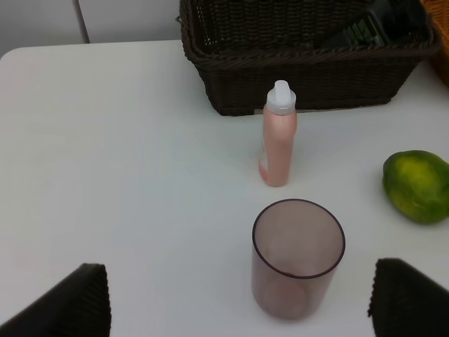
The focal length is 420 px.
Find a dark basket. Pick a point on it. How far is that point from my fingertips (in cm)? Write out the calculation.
Where the fingertips would meet: pixel (239, 274), depth ~ 12.4 cm
Dark basket: pixel (245, 45), depth ~ 62.4 cm
Ahead = object depth - fingertip depth = 62.4 - 12.4 = 50.0 cm
Right of the fingertips ~ 2.2 cm
Down from the fingertips ~ -21.4 cm
Total distance = sqrt(ahead**2 + right**2 + down**2) = sqrt(50.0**2 + 2.2**2 + (-21.4)**2) = 54.4 cm
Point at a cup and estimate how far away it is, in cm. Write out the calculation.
Pixel: (298, 238)
Opposite edges: (297, 319), (299, 199)
Span in the image = sqrt((299 - 297)**2 + (319 - 199)**2) = 120 px
True span ~ 10.5 cm
Depth = focal length * true span / span in the image = 420 * 10.5 / 120 = 36.8 cm
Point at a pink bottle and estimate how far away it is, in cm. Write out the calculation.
Pixel: (279, 111)
Opposite edges: (263, 132), (294, 135)
Span in the image = sqrt((294 - 263)**2 + (135 - 132)**2) = 31 px
True span ~ 3.1 cm
Depth = focal length * true span / span in the image = 420 * 3.1 / 31 = 42.0 cm
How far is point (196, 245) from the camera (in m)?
0.423
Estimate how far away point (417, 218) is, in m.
0.423
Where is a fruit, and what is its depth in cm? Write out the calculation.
Pixel: (415, 182)
Opposite edges: (416, 150), (416, 220)
Span in the image = 220 - 150 = 70 px
True span ~ 7.1 cm
Depth = focal length * true span / span in the image = 420 * 7.1 / 70 = 42.6 cm
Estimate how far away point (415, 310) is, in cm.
9.8
